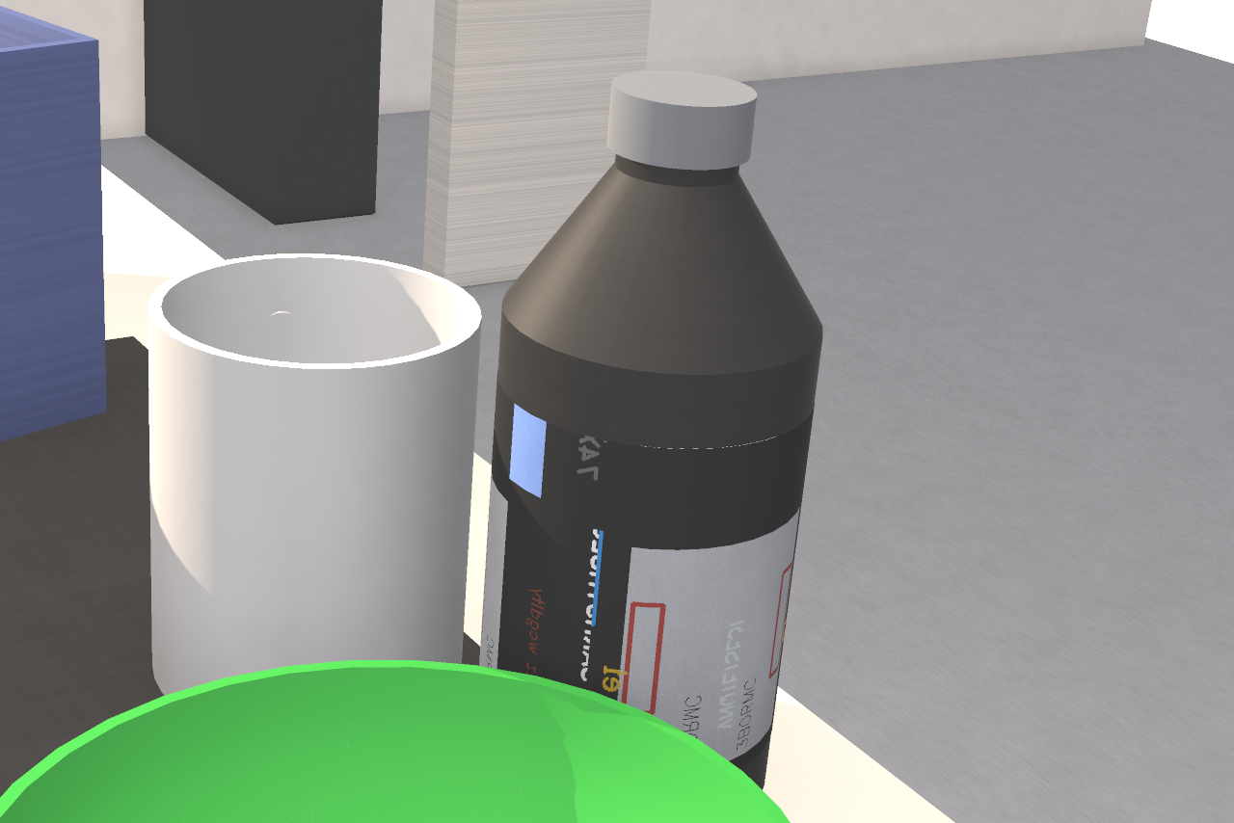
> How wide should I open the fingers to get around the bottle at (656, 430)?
6.7 centimetres
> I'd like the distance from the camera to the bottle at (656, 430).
39.6 centimetres
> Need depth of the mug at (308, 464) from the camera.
43.5 centimetres
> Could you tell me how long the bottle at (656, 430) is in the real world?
13.4 centimetres
